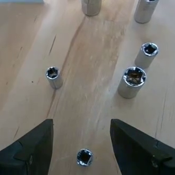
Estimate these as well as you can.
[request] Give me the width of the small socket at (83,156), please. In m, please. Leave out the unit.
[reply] 0.010
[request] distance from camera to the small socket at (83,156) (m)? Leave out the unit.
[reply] 0.116
